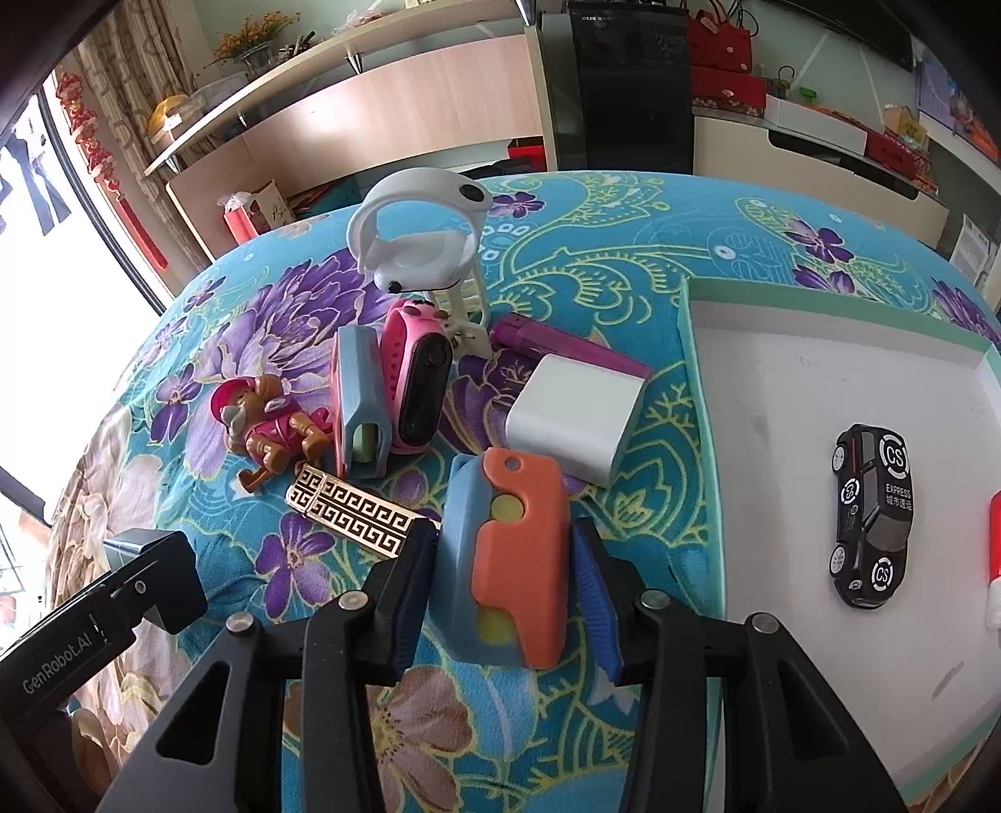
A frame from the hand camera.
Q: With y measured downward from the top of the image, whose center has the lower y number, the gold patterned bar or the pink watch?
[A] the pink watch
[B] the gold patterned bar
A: A
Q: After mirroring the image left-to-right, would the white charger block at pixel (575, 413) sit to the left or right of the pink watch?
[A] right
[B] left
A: B
